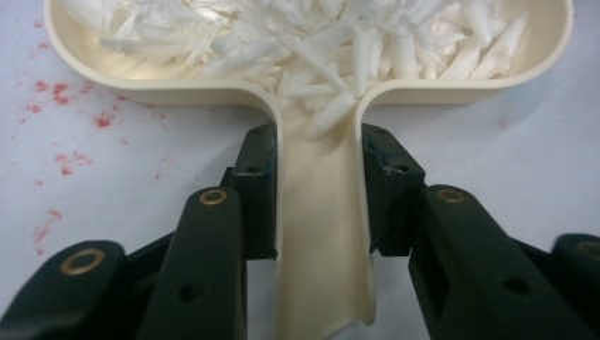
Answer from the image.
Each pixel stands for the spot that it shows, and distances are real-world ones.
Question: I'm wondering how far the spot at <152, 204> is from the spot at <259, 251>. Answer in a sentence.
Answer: The distance from the spot at <259, 251> to the spot at <152, 204> is 5.4 cm.

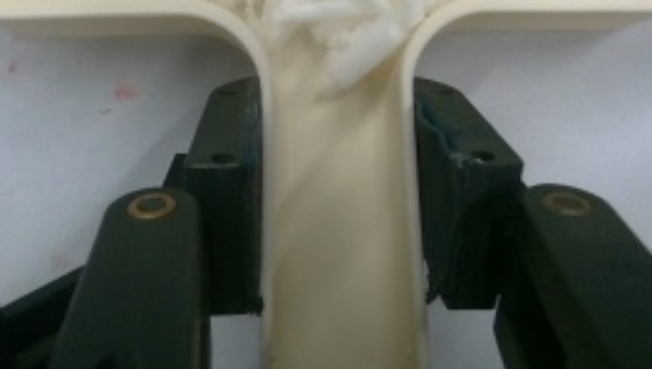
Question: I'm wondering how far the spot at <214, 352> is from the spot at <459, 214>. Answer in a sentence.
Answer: The distance from the spot at <459, 214> to the spot at <214, 352> is 6.4 cm.

